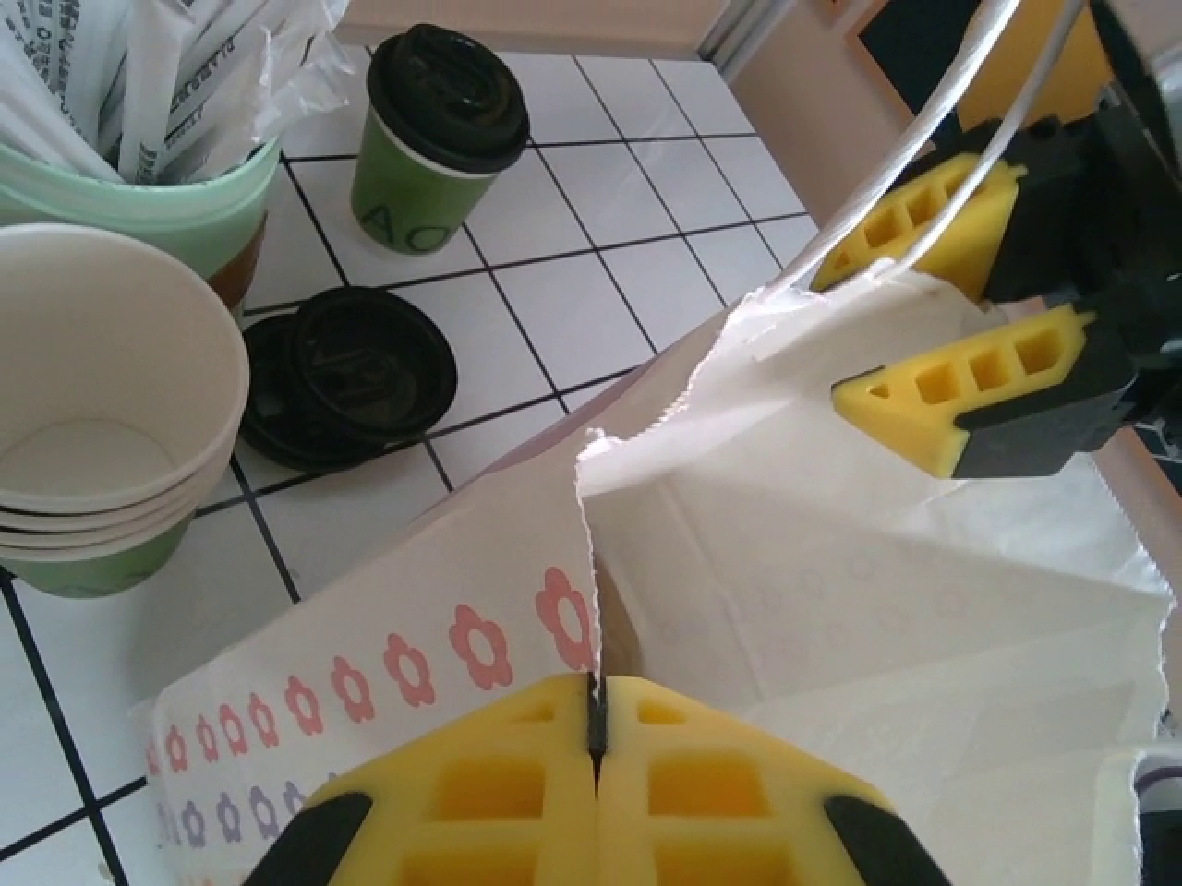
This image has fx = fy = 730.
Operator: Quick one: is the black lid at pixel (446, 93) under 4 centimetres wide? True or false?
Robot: False
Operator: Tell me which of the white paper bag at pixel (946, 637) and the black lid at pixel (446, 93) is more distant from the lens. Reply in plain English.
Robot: Comparing how far the white paper bag at pixel (946, 637) and the black lid at pixel (446, 93) are from the camera, the farther is the black lid.
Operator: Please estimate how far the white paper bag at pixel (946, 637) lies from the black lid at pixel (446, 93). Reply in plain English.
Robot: Taking depth into account, the white paper bag at pixel (946, 637) and the black lid at pixel (446, 93) are 33.2 centimetres apart.
